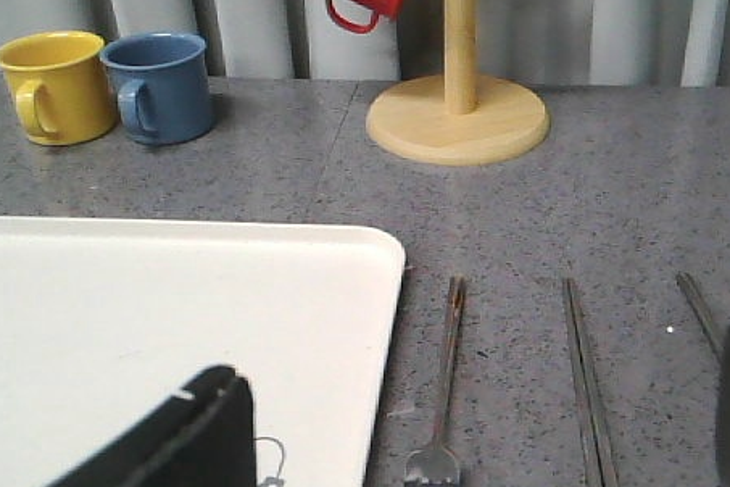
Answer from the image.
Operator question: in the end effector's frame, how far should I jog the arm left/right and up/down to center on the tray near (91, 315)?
left 8.5 in; down 5.6 in
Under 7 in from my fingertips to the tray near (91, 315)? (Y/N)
N
